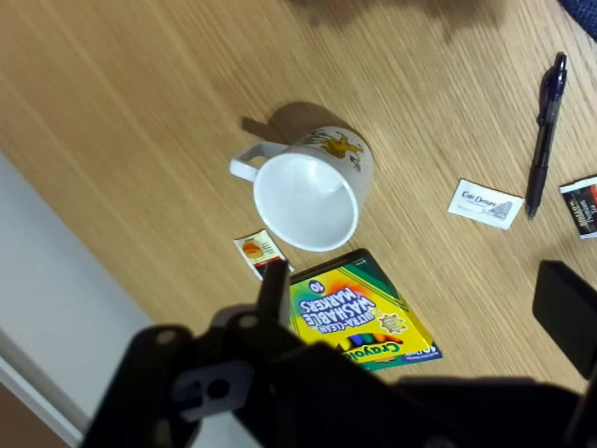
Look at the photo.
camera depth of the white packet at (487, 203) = 40.3 cm.
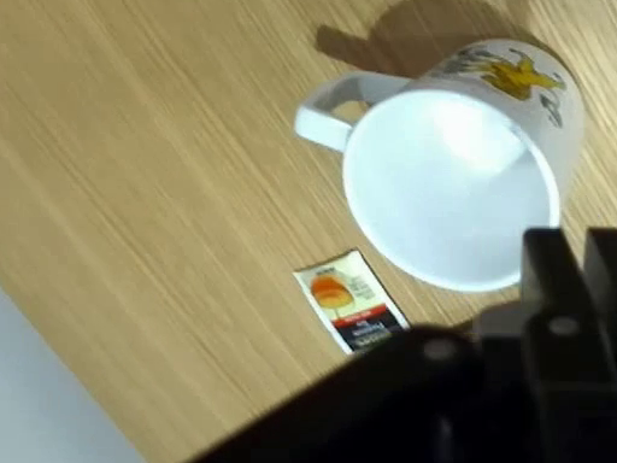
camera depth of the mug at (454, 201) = 40.6 cm.
